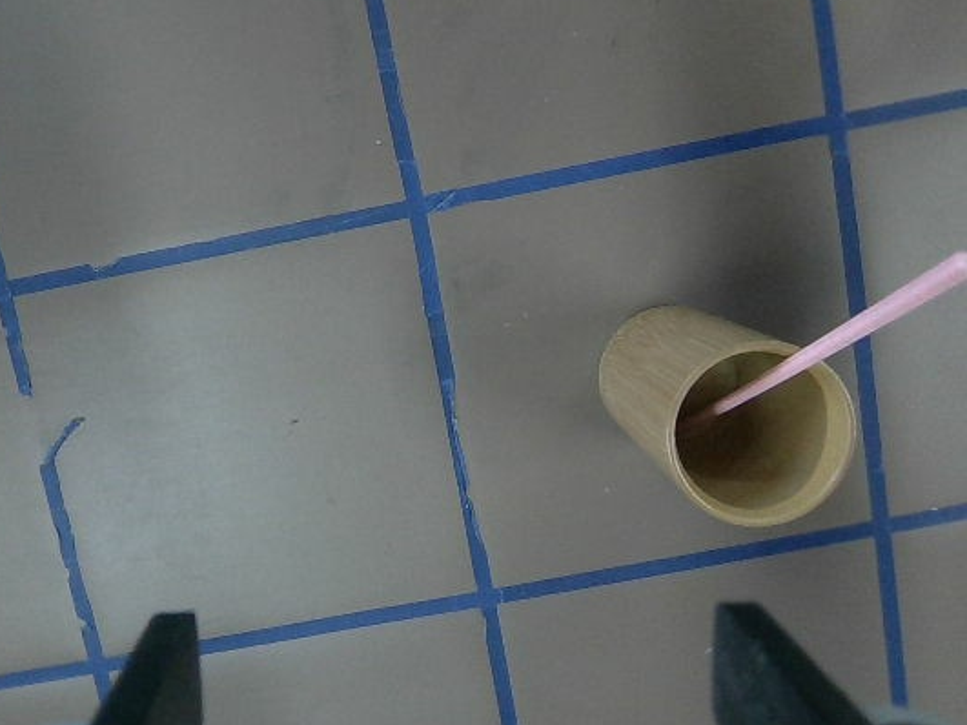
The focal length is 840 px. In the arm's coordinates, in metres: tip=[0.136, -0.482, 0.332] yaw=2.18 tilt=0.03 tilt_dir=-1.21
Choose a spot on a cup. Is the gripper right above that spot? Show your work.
Cup: pixel (771, 458)
Going straight down, the gripper lands at: (429, 372)
Offset right in the image ~ 0.165 m
Offset up in the image ~ -0.032 m
Image right, in the arm's axes = (cos(yaw), sin(yaw)) = (cos(2.18), sin(2.18)) = (-0.572, 0.820)
Image up, in the arm's axes = (-sin(yaw), cos(yaw)) = (-0.820, -0.572)
Move = offset right * image right + offset up * image up = 0.165 * (-0.572, 0.820) + (-0.032) * (-0.820, -0.572) = (-0.068, 0.154) m
Goal = tip + move = (0.136, -0.482) + (-0.068, 0.154) = (0.068, -0.328) m
Distance to move = sqrt((-0.068)**2 + 0.154**2) = 0.168 m
Lined up (within 0.02 m)? 0.168 >= 0.02, so no
